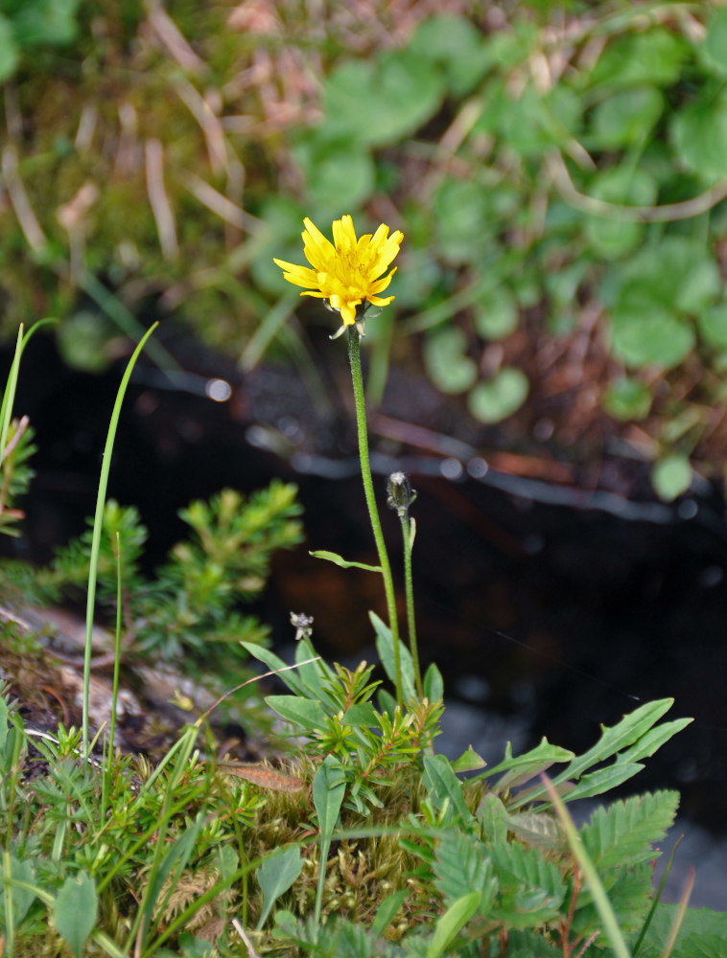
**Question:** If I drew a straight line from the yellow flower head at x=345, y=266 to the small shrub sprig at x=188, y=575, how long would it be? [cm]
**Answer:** About 13.0 cm, straight-line.

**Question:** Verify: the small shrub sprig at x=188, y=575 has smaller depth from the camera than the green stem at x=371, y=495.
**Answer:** no

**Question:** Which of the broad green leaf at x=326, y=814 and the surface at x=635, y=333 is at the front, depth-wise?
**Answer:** The broad green leaf at x=326, y=814, it seems.

